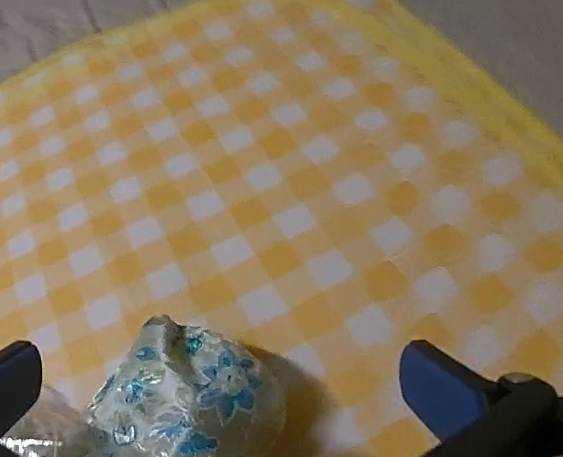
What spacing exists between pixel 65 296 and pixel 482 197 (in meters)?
0.24

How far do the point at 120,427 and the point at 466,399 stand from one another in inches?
5.86

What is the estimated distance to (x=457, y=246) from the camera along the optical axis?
0.917ft

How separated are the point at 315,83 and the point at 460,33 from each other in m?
0.12

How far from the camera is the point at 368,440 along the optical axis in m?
0.23

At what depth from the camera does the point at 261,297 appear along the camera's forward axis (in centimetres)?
28.2

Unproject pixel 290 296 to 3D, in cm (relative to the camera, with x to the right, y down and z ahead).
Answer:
(0.5, 3.4, 28.0)

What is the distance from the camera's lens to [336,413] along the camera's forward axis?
0.783ft

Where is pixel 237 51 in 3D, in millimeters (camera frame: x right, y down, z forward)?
(-32, -133, 406)

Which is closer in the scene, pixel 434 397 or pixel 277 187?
pixel 434 397

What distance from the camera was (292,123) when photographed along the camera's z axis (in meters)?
0.35

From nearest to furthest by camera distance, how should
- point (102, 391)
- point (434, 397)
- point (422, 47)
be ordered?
point (434, 397) → point (102, 391) → point (422, 47)

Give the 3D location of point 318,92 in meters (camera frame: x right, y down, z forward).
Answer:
(0.026, -0.091, 0.365)

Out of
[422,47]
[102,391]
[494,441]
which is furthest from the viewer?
[422,47]

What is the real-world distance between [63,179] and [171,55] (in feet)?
0.44

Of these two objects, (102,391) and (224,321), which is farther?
(224,321)

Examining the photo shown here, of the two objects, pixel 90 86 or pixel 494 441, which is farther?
pixel 90 86

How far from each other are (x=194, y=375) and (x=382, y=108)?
215 millimetres

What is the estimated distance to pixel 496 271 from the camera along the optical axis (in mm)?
266

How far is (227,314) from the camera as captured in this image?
0.28m

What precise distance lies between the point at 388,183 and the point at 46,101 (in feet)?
0.92

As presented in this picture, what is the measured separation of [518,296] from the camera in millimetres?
256

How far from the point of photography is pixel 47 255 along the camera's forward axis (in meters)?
0.32
